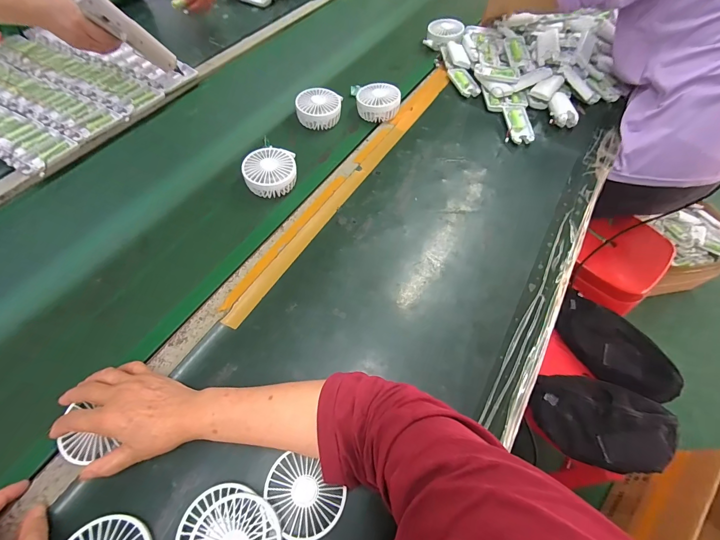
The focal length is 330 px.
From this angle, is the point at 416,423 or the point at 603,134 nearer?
the point at 416,423

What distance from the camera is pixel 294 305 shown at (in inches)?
18.90

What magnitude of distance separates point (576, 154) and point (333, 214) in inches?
20.51

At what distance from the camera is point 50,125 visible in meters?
0.629

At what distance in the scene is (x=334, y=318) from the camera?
475 millimetres

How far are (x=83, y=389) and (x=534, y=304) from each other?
0.603 metres

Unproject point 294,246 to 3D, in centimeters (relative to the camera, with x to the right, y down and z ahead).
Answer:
(-10.4, -3.7, 52.6)

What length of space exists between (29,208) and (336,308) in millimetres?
537

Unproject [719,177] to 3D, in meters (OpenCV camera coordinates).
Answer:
(0.731, -0.189, 0.680)

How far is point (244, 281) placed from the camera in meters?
0.488

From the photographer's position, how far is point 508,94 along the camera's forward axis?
2.401ft

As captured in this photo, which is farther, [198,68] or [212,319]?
[198,68]

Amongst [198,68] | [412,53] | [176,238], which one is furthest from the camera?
[412,53]

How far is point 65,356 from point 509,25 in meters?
1.127

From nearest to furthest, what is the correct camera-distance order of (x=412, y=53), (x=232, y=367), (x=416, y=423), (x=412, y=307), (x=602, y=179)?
(x=416, y=423)
(x=232, y=367)
(x=412, y=307)
(x=602, y=179)
(x=412, y=53)

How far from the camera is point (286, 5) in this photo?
976 millimetres

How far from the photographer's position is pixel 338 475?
0.349 metres

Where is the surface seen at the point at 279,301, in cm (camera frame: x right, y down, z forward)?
(-11.6, 4.5, 48.3)

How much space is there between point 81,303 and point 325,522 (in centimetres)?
44.1

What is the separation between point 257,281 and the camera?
19.31 inches

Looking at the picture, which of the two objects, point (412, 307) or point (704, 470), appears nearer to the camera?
point (412, 307)

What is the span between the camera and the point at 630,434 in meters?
0.609

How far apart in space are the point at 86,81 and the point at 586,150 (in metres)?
1.061
